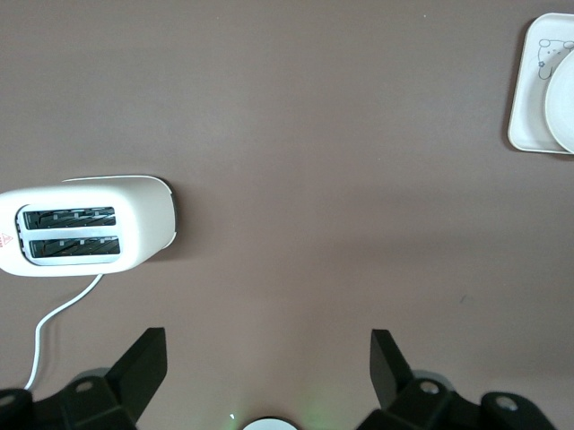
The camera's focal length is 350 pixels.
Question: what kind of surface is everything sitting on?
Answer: a plain grey-brown flat surface

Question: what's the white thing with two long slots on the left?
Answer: It's a white two-slot toaster.

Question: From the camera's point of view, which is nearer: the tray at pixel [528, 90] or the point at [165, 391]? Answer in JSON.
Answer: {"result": "tray at pixel [528, 90]"}

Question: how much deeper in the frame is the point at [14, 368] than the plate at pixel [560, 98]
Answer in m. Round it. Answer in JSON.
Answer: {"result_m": 0.12}

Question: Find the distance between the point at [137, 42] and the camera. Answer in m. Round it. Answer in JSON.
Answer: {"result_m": 0.58}

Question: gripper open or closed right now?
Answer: open, fingers wide apart

